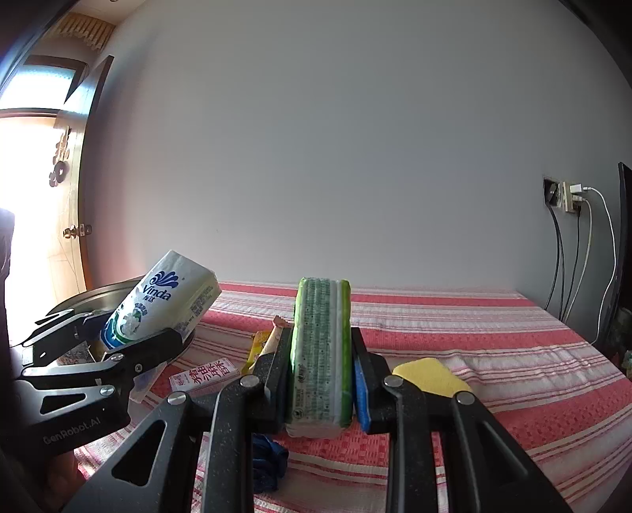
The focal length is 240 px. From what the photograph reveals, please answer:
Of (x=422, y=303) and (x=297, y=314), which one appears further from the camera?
(x=422, y=303)

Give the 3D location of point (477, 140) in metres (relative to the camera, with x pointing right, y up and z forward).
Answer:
(0.376, 0.310, 0.420)

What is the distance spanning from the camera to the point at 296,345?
96 millimetres

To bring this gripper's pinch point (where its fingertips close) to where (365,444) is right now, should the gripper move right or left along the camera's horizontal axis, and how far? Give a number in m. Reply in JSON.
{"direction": "right", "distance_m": 0.034}

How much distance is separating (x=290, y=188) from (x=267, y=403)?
21.24 inches

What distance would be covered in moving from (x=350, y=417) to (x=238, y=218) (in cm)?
59.6

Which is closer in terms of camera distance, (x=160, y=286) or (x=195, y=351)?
(x=160, y=286)

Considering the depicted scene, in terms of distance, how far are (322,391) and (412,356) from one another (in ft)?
0.724

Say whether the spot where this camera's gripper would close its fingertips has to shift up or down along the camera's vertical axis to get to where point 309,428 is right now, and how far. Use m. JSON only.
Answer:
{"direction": "down", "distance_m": 0.023}

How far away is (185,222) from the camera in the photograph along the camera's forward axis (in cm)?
64.4

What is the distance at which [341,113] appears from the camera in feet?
1.577

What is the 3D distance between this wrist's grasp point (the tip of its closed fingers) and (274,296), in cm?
39.3

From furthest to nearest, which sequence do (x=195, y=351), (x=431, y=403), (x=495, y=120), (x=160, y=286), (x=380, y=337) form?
(x=495, y=120)
(x=380, y=337)
(x=195, y=351)
(x=160, y=286)
(x=431, y=403)

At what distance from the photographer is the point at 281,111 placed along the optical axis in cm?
51.0

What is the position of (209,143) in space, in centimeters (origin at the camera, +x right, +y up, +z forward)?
(-30.6, 36.4, 57.2)

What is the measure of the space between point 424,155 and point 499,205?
8.70 inches

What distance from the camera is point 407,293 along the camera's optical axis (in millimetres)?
497

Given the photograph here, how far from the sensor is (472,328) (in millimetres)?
315

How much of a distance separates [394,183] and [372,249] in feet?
0.516

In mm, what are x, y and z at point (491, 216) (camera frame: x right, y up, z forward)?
(408, 130, 455)

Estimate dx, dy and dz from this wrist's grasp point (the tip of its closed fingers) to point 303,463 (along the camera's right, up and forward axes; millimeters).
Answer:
(-11, -98, 2)

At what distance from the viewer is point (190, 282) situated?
145mm

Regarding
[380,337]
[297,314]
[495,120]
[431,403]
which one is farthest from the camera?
[495,120]

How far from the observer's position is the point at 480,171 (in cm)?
43.8

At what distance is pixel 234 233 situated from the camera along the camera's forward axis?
612mm

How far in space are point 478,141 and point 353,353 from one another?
0.597m
